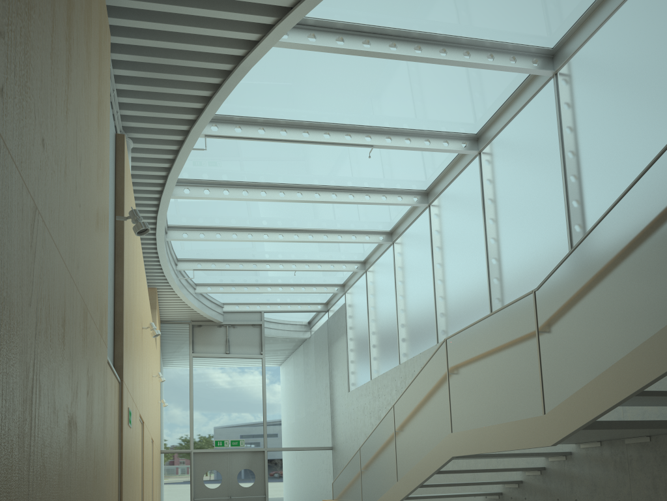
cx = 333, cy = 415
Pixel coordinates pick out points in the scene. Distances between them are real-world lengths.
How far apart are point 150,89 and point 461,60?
340 cm

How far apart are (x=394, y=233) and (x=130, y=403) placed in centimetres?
791

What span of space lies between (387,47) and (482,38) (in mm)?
1120

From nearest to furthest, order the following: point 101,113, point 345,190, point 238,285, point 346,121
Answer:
point 101,113 → point 346,121 → point 345,190 → point 238,285

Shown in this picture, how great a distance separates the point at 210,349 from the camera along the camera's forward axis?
1531cm

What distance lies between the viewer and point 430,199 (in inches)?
382

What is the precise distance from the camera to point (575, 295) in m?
3.97

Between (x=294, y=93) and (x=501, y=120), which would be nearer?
(x=294, y=93)

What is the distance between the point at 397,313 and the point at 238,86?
5.59 m

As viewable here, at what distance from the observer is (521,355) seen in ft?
15.1

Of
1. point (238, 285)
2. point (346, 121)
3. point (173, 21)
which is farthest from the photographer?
point (238, 285)

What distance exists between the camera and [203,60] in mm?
5397

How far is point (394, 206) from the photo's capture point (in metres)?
10.2

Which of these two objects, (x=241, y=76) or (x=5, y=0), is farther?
(x=241, y=76)

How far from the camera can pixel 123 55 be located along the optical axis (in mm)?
5210

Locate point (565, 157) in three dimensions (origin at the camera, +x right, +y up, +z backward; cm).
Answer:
(268, 299, -639)

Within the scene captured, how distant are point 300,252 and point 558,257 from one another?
6.73 metres

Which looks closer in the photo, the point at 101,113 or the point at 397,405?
the point at 101,113

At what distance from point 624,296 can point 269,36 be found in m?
3.99

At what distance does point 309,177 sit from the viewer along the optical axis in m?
8.84

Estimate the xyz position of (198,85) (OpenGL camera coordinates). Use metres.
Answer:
(-1.42, 3.46, -5.80)

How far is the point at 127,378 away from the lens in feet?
15.4

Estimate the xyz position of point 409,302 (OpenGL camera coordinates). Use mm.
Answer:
(1463, 2196, -10671)
